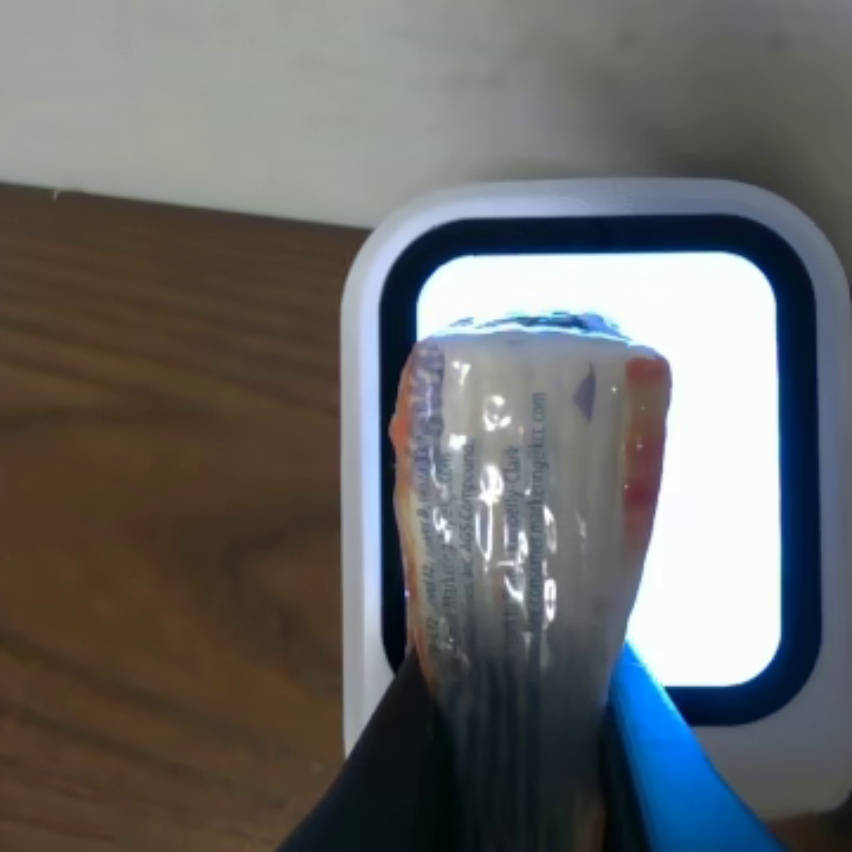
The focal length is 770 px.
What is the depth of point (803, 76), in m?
0.16
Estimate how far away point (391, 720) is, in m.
0.07
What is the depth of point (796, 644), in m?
0.13
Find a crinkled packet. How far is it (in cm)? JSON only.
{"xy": [536, 394], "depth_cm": 7.2}
